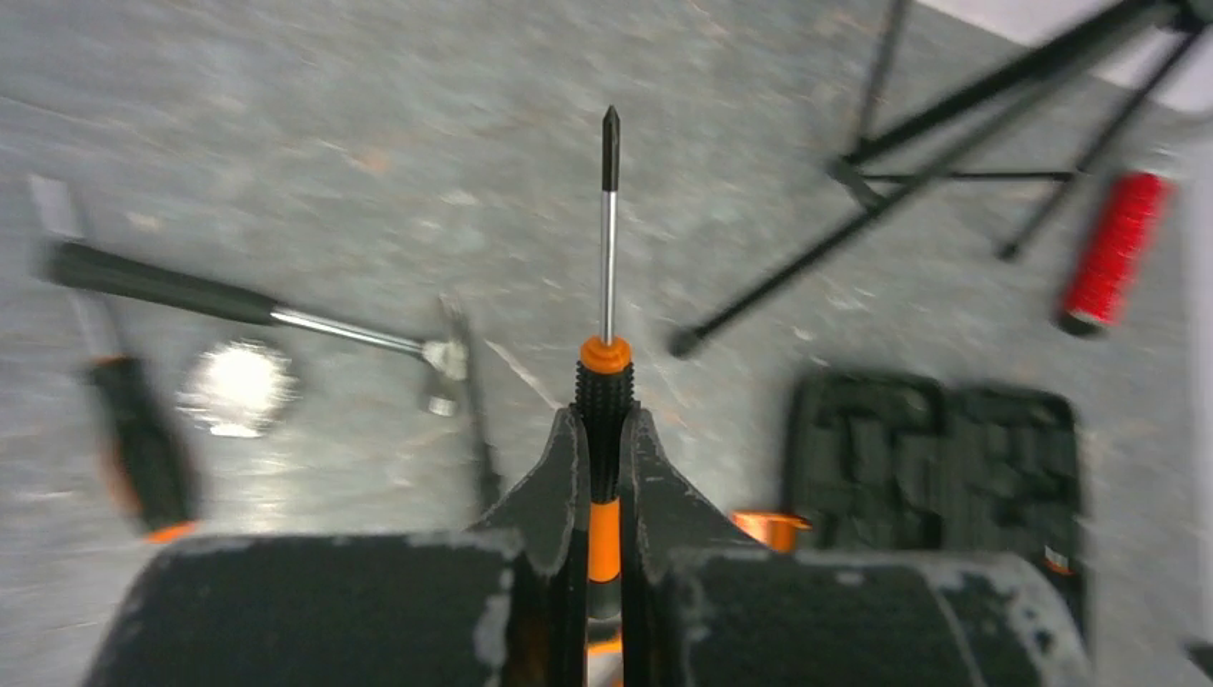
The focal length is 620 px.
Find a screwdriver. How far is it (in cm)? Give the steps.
Pixel: (604, 365)
Endpoints: (579, 360), (631, 363)
Size in the image = sqrt((631 - 579)**2 + (363 - 360)**2) = 52 px
True size ~ 1.1 cm
Distance from the camera = focal length * true size / size in the image = 620 * 1.1 / 52 = 13.1 cm
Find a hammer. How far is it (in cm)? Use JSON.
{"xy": [82, 268], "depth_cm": 30.7}
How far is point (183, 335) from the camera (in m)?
0.339
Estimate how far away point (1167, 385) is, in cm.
63.9
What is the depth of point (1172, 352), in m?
0.648
